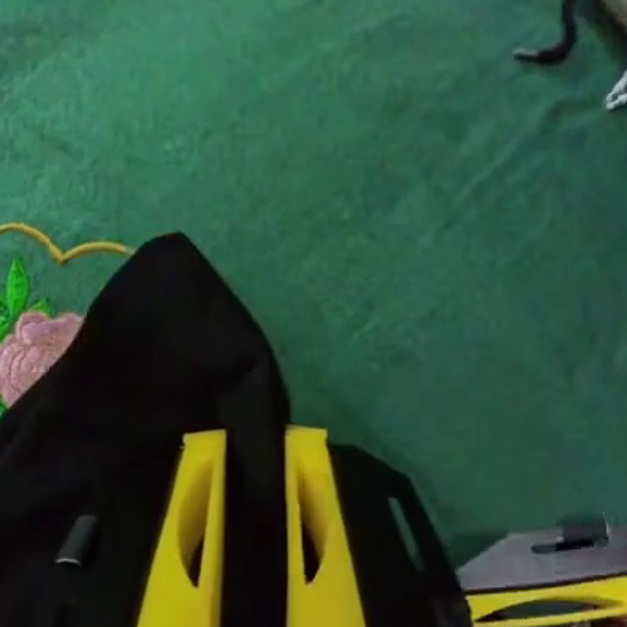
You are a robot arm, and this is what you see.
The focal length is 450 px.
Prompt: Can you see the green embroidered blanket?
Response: yes

